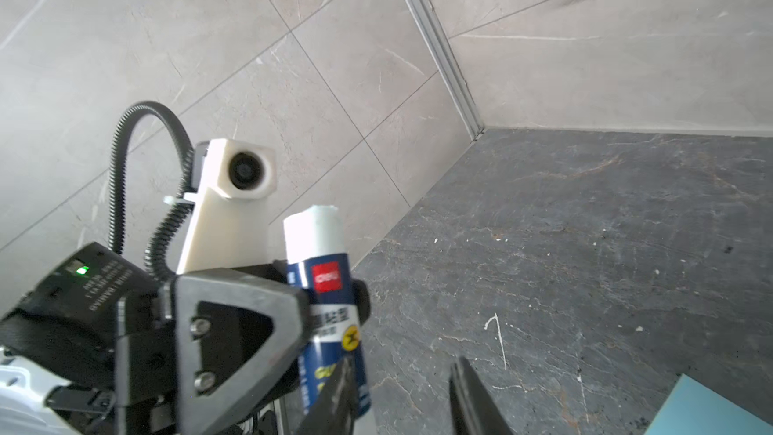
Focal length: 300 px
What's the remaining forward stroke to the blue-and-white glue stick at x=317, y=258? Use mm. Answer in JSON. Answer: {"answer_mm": 33}
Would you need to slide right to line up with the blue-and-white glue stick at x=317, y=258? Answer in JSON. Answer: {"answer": false}
